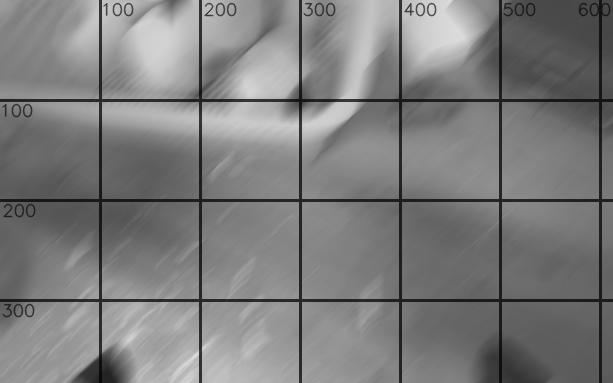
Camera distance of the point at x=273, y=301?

Roughly 288 millimetres

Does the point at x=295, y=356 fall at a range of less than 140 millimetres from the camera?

No

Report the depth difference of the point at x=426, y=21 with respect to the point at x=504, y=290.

Roughly 85 millimetres

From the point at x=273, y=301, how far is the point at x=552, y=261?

Roughly 210 millimetres

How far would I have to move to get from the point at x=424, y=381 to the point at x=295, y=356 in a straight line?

Roughly 88 millimetres

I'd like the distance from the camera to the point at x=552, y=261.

Roughly 277 millimetres

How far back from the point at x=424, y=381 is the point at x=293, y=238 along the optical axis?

Roughly 51 millimetres

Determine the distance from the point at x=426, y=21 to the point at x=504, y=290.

Roughly 243 millimetres

